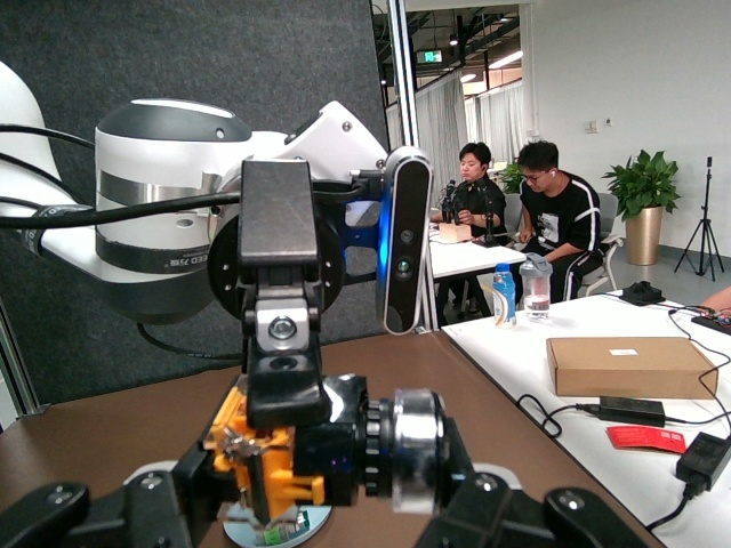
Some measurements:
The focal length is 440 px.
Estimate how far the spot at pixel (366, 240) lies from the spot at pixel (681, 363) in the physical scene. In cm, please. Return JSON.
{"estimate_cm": 94.5}
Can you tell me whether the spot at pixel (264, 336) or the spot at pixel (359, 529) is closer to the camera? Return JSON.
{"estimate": "spot at pixel (264, 336)"}
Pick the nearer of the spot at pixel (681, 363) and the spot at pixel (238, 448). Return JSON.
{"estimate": "spot at pixel (238, 448)"}
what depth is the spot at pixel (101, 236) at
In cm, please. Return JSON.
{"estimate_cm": 26.1}
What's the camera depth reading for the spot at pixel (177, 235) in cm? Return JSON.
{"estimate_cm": 25.6}
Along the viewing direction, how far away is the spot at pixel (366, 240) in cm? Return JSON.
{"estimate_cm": 22.8}
